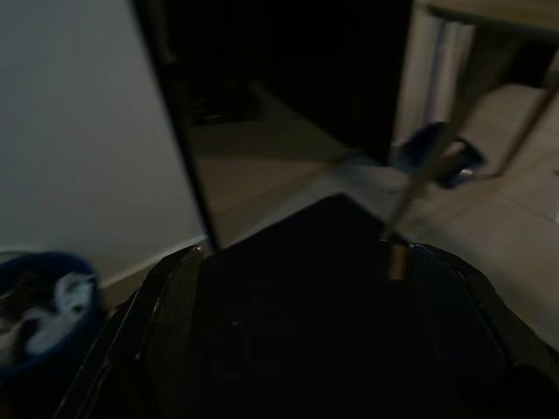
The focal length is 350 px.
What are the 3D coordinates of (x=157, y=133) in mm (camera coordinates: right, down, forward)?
(-301, -176, 884)

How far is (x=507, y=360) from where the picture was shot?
64 mm

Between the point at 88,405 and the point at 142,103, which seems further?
the point at 142,103

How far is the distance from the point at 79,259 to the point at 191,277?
0.858m

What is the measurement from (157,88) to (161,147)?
14.6cm

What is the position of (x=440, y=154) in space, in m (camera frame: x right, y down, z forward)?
(0.427, -0.134, 0.936)

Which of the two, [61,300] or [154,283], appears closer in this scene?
[154,283]

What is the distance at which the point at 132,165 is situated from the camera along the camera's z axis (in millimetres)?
887

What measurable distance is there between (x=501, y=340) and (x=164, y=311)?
0.067 m

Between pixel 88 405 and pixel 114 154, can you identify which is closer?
pixel 88 405

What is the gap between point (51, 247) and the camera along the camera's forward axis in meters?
0.886

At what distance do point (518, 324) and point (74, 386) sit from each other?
8.4 centimetres

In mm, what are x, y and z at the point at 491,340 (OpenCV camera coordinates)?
(41, 26, 68)

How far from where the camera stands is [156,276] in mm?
83

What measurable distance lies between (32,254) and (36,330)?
0.189 meters

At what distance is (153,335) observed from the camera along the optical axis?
6.8cm

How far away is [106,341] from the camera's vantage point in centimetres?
6.5

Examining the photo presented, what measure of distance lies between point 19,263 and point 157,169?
38.0 cm

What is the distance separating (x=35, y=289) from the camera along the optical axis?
0.807m

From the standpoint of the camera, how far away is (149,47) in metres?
0.793

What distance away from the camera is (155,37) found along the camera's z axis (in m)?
0.798
